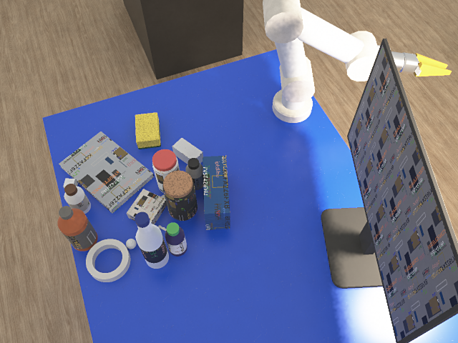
<question>Is it the box near 187,151 or the surface at 376,304 that's farther from the camera?</question>
<answer>The box near 187,151.</answer>
<question>Is it the surface at 20,176 or the surface at 205,224 that's farther from the camera?</question>
<answer>The surface at 20,176.</answer>
<question>Is it the surface at 200,44 or the bottle near 76,229 that's farther from the camera?</question>
<answer>The surface at 200,44.</answer>
<question>Is it the surface at 409,256 or the surface at 147,199 that's farther from the camera?</question>
<answer>The surface at 147,199.</answer>
<question>Find the depth of the jar near 180,195. Round it.</question>
<answer>107 centimetres.</answer>
<question>I'd like the distance from the camera to the surface at 300,229. Round it.</question>
<answer>117 centimetres.</answer>
